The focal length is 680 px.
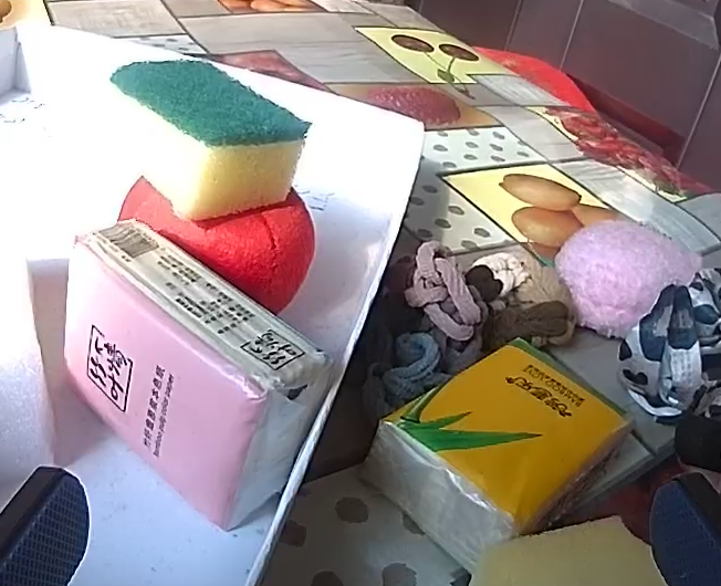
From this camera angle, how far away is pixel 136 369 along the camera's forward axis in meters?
0.16

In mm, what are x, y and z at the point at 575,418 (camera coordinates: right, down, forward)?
(65, 38, 197)

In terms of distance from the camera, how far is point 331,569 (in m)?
0.17

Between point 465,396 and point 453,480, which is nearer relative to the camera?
point 453,480

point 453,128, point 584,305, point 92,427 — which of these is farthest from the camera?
point 453,128

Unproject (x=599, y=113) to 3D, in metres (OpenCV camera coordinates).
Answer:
(0.317, -0.238, 0.845)

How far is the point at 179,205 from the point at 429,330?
93 mm

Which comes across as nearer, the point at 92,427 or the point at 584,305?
the point at 92,427

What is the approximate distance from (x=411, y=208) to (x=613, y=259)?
4.57 inches

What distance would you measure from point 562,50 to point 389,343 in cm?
78.6

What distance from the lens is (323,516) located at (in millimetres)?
183

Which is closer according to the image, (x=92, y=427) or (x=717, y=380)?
(x=92, y=427)

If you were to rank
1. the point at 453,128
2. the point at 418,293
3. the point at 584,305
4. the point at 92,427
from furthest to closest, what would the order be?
the point at 453,128
the point at 584,305
the point at 418,293
the point at 92,427

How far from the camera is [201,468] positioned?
161 mm

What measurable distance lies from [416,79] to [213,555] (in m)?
0.45

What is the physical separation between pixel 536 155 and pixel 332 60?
182 millimetres

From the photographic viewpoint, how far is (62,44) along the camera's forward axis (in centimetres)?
34.4

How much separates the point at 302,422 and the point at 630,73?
0.79 meters

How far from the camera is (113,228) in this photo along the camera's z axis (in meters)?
0.18

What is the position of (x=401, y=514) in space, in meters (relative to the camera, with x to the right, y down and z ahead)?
(0.012, 0.064, 0.190)

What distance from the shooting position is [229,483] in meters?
0.16

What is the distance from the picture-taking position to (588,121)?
53.4 centimetres

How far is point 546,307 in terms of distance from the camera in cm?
26.6
